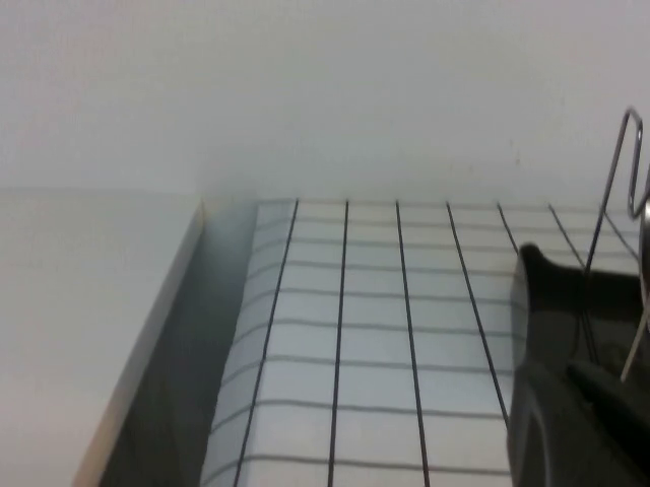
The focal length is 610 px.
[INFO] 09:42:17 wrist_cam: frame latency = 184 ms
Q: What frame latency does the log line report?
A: 184 ms
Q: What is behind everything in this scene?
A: A plain, pale wall
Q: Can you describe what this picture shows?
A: A white surface crossed by dark lines lies in front of a pale wall, with a plain pale panel on the left and a dark object with bent metal wire or rods at the right edge.
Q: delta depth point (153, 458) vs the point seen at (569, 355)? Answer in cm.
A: 30.2 cm
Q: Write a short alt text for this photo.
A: White surface with dark grid lines
